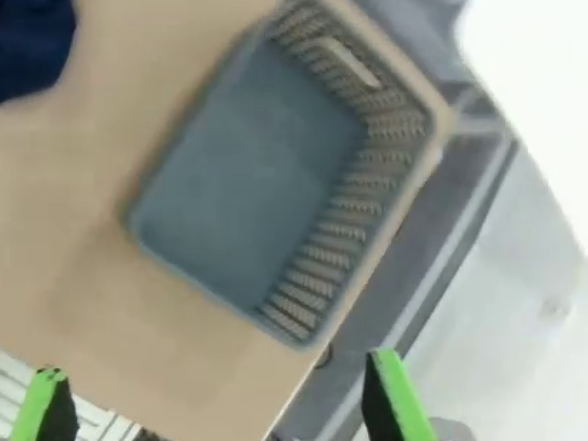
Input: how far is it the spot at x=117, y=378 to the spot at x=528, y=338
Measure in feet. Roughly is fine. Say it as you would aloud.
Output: Five feet.
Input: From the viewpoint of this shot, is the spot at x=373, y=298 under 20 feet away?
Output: Yes.
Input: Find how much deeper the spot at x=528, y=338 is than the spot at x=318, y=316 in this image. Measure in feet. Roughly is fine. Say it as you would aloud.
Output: Three feet.
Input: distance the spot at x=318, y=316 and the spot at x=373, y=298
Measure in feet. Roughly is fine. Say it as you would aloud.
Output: Five feet.
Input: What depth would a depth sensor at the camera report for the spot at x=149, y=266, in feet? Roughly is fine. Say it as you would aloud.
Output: Two feet.
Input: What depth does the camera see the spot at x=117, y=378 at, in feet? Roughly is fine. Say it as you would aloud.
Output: Two feet.
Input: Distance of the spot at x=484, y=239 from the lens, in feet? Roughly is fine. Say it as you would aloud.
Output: Six feet.
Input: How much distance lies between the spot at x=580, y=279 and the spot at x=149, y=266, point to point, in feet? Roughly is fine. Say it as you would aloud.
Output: Five feet.
